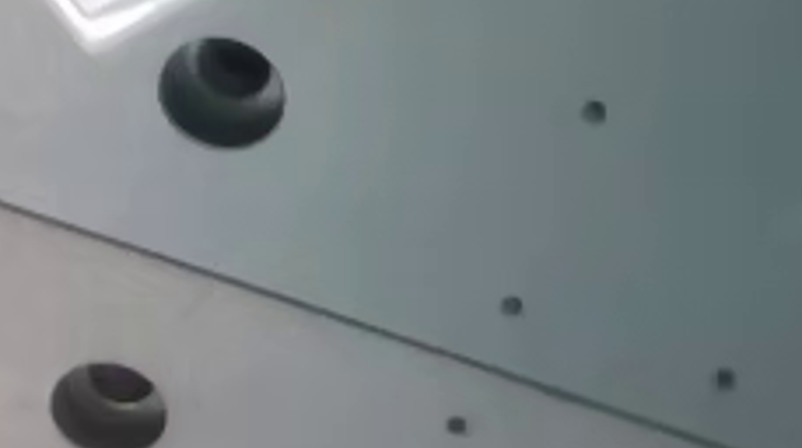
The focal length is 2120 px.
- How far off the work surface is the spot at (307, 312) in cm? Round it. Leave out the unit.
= 0
